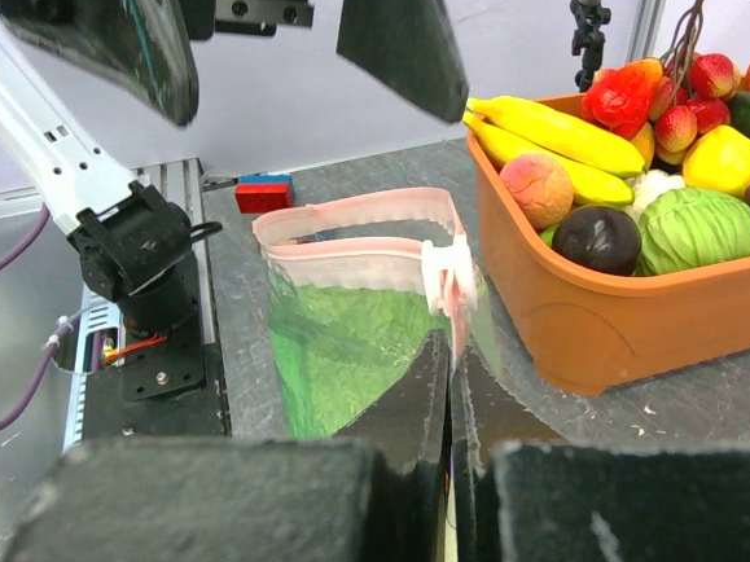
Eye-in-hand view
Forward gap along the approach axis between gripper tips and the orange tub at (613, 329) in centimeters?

15.7

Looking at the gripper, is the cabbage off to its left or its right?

right

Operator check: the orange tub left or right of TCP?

right

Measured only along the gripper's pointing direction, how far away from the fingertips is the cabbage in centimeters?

19.7

